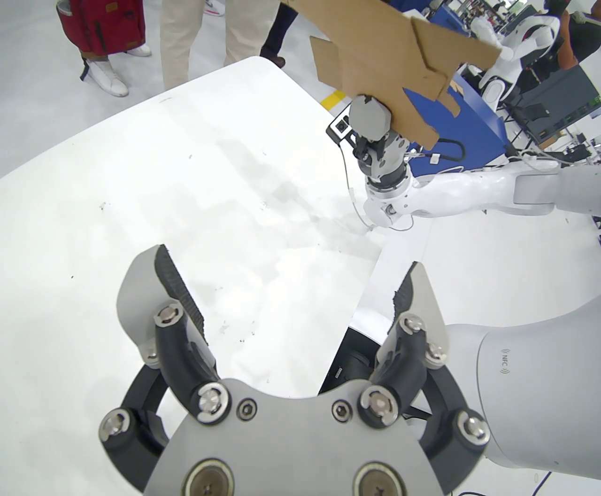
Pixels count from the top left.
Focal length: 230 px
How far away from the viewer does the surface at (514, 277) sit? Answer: 2230 millimeters
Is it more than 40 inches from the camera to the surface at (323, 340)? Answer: no
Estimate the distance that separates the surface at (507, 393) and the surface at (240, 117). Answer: 700 millimeters
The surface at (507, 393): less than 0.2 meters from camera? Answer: no
